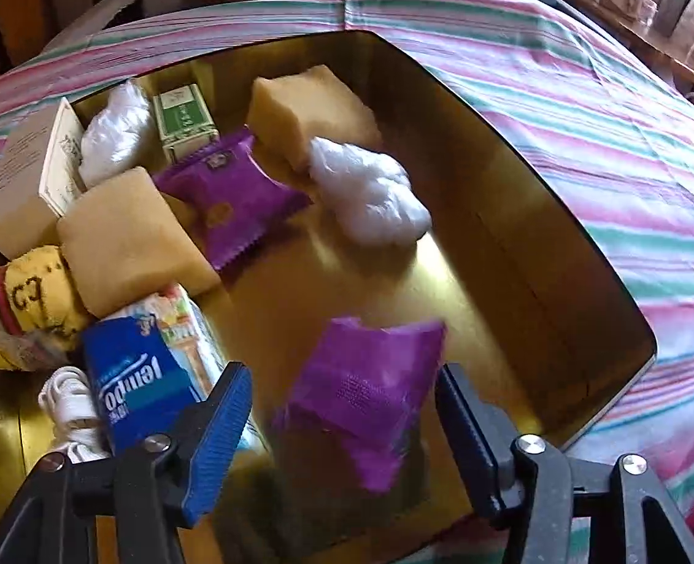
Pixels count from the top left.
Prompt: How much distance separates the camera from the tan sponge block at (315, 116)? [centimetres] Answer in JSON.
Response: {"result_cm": 19.2}

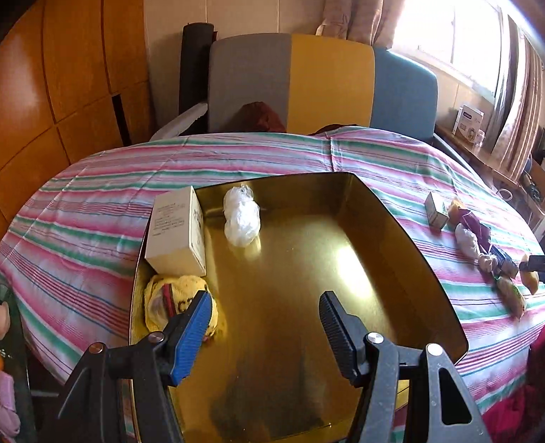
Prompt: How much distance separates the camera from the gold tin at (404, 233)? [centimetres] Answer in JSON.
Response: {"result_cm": 20.8}

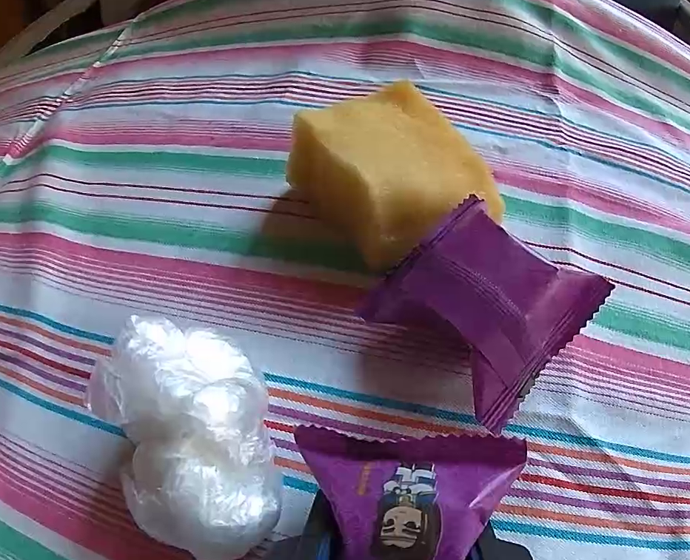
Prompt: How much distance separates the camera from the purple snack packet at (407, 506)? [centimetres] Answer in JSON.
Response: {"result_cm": 8.3}

